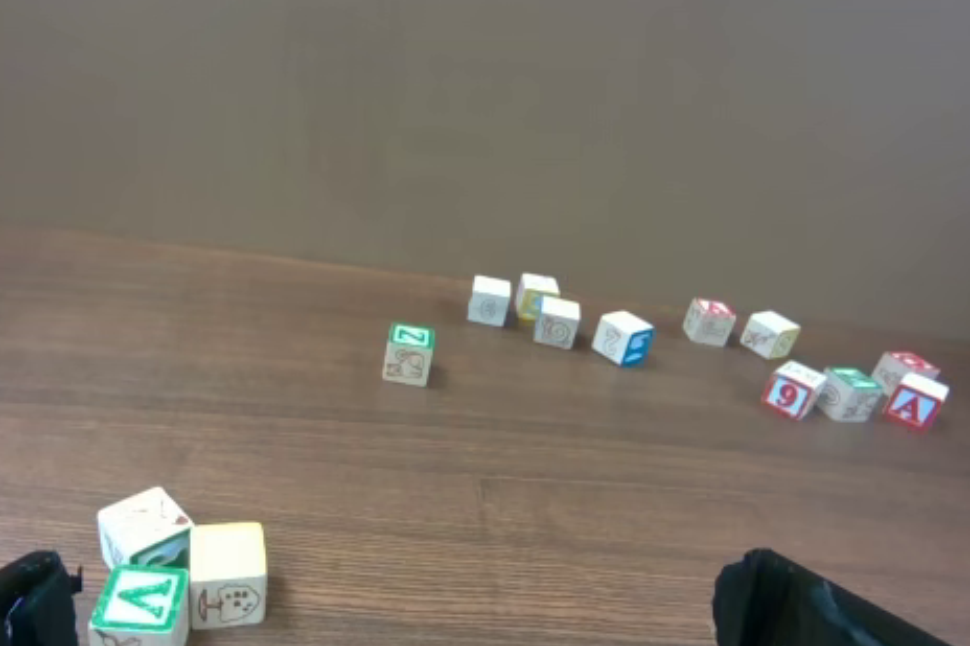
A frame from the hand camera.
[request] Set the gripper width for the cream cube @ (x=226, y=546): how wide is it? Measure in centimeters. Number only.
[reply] 2.9
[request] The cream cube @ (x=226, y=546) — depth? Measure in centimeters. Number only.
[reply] 28.0
